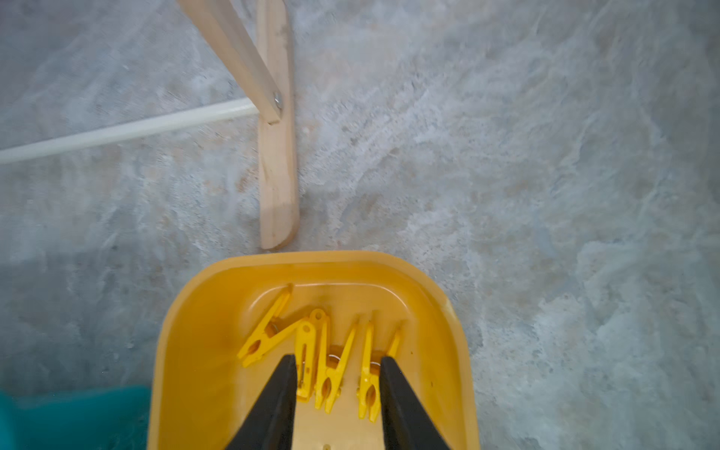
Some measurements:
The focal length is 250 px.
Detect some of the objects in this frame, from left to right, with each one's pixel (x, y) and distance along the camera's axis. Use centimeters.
1. yellow plastic bin: [203, 393]; 16.3 cm
2. wooden rack stand: [264, 71]; 18.4 cm
3. yellow clothespin: [266, 336]; 18.4 cm
4. yellow clothespin: [368, 393]; 17.1 cm

